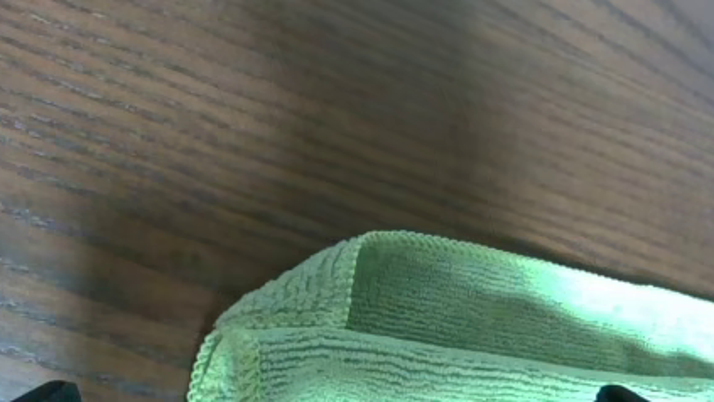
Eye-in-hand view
So how far away from us is point (294,281) in this picture? Tell me briefly.
Answer:
Point (294,281) sits about 145 millimetres away.
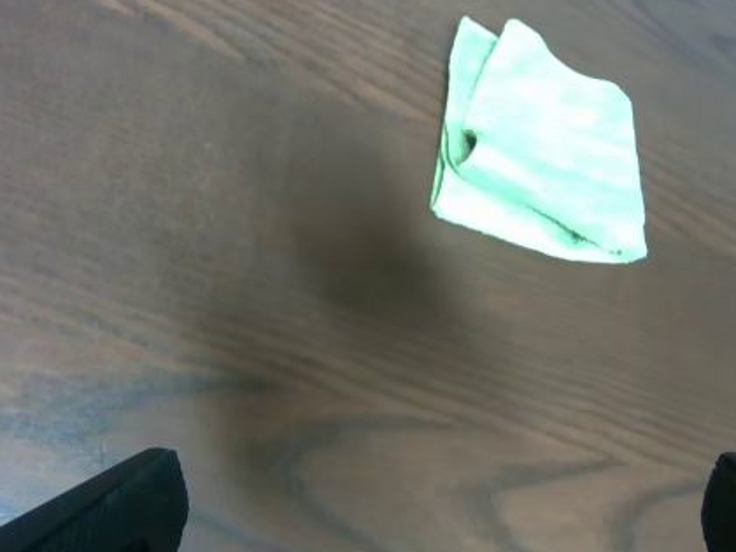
So how far away from us is point (528,323) in this picture? Tell me briefly.
Answer:
Point (528,323) sits about 347 millimetres away.
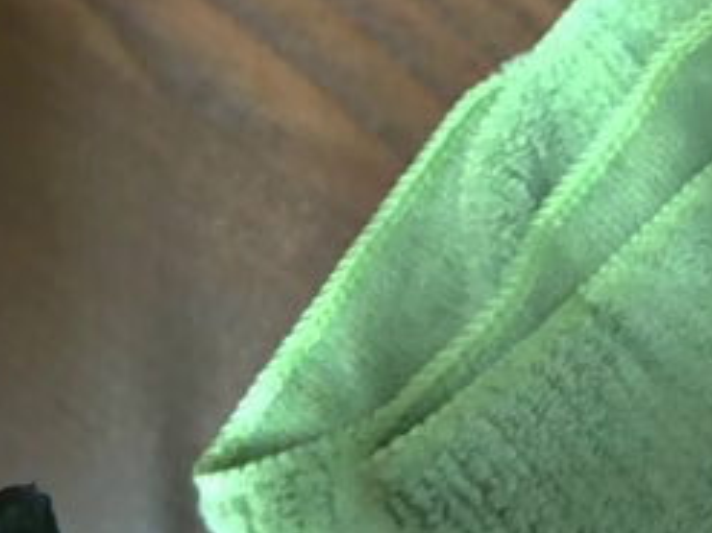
So how far away from us is point (168,453) in this picture? Tell me briefly.
Answer:
Point (168,453) sits about 176 millimetres away.
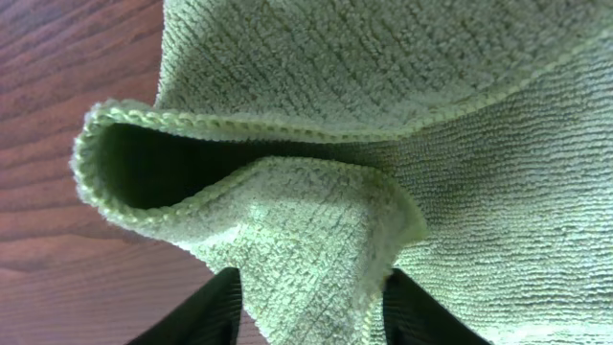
So how far away from us is point (46,222) in this picture? Tell me briefly.
Answer:
Point (46,222) sits about 158 millimetres away.
